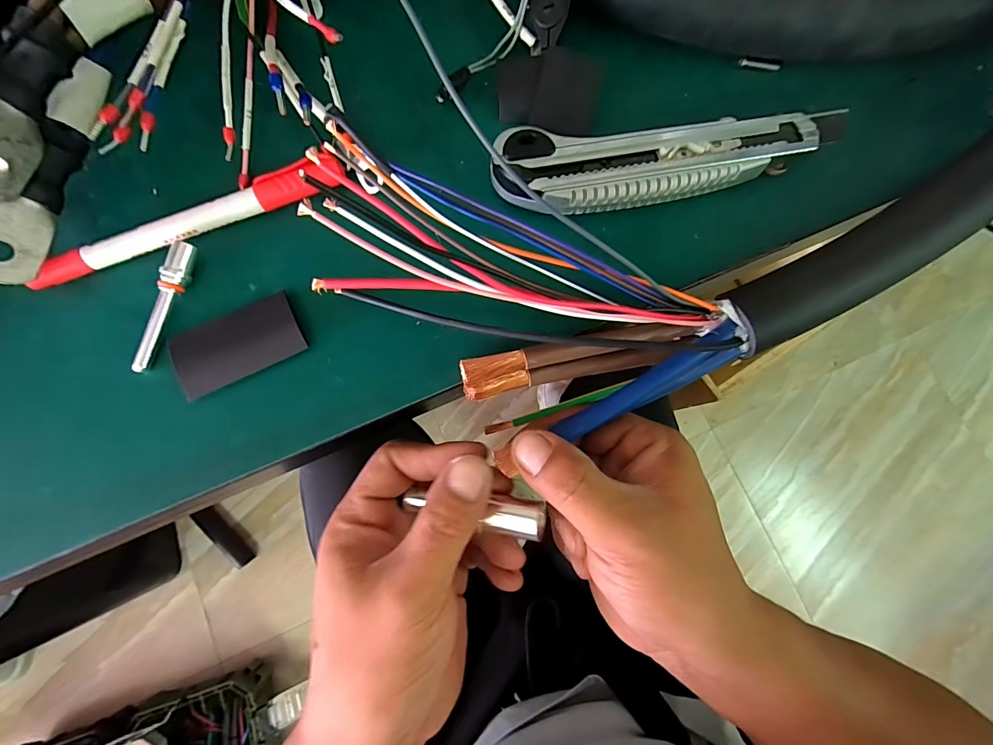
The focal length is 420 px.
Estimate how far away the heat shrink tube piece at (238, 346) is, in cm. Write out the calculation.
Edges: (175, 372), (297, 319)
Physical span across the view ≈ 5.6 cm
Span in the image = sqrt((297 - 175)^2 + (372 - 319)^2) = 133 px
Depth = focal length * physical span / span in the image = 420 * 5.6 / 133 = 17.7 cm
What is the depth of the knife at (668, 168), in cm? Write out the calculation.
Edges: (489, 164), (828, 143)
Physical span across the view ≈ 16.0 cm
Span in the image = sqrt((828 - 489)^2 + (164 - 143)^2) = 340 px
Depth = focal length * physical span / span in the image = 420 * 16.0 / 340 = 19.8 cm
